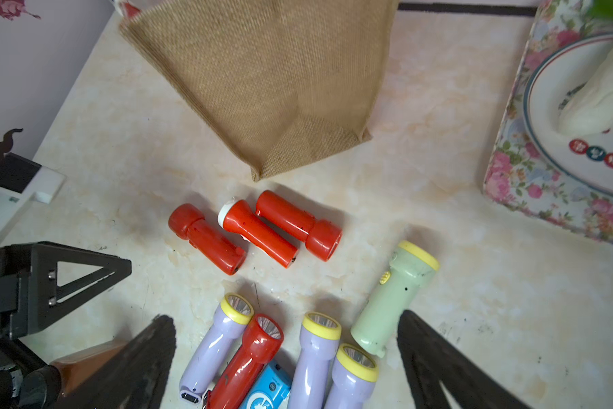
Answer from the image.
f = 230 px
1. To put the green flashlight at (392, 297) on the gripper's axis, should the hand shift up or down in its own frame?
Move the gripper down.
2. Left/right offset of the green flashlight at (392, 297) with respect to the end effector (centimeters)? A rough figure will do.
Around 12 cm to the right.
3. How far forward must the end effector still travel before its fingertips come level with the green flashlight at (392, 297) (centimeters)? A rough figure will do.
About 12 cm, forward only.
